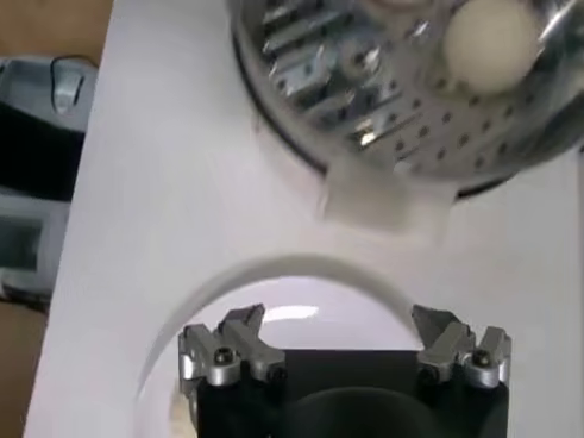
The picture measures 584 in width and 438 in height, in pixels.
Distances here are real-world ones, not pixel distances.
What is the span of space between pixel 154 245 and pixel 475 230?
368 mm

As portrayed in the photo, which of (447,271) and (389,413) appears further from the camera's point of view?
(447,271)

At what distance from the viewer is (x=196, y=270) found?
0.433 meters

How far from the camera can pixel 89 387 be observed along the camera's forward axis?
411mm

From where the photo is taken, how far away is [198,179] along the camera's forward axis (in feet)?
1.475

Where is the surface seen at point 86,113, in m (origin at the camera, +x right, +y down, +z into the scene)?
(-0.513, -0.263, 1.011)

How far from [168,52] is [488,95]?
0.362m

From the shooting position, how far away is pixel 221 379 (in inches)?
5.69

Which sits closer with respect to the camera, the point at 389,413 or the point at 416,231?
the point at 389,413

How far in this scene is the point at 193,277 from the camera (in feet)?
1.415

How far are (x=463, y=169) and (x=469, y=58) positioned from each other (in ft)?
0.284

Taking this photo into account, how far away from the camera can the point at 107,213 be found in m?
0.441

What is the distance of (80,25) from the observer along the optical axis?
1.290 metres

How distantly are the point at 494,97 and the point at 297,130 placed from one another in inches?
7.26

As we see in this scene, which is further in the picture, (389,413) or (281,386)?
(281,386)

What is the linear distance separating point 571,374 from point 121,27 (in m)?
0.667

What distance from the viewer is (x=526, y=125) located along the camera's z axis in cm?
31.4

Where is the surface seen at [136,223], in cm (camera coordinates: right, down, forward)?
(-17.0, 0.5, 44.0)

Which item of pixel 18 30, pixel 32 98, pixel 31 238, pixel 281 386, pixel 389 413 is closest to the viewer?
pixel 389 413

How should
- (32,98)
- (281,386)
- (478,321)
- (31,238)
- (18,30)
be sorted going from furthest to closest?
(18,30)
(32,98)
(31,238)
(478,321)
(281,386)

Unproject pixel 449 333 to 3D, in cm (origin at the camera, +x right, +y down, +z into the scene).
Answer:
(7.2, 5.2, 17.2)

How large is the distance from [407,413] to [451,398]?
0.079 ft

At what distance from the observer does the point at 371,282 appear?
1.425 ft
